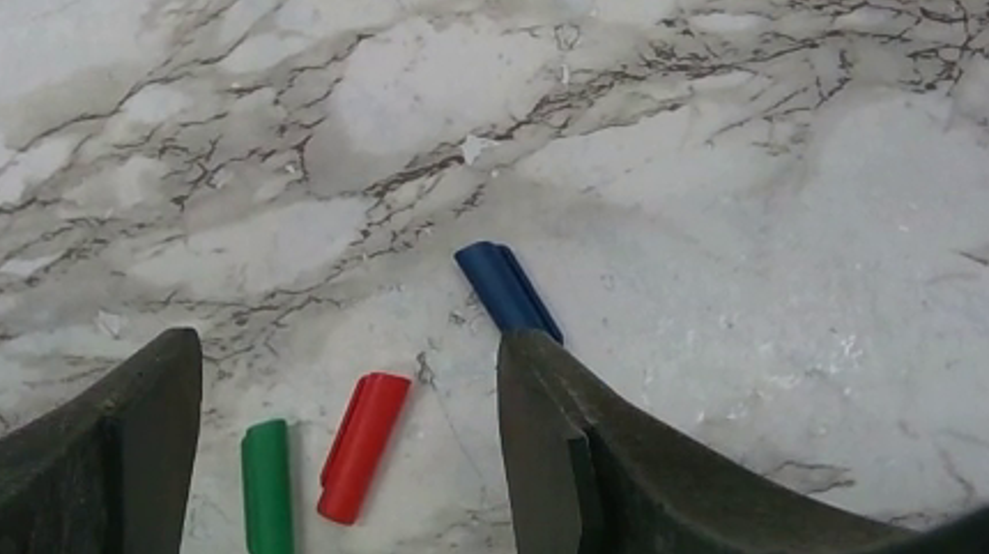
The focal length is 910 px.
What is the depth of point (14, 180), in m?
0.298
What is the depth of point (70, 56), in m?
0.305
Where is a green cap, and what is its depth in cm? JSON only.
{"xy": [265, 444], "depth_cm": 24.8}
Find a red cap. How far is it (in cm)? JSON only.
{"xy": [378, 398], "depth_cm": 24.4}
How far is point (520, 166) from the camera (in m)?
0.261
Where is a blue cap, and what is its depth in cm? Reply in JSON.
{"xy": [495, 277], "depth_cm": 24.4}
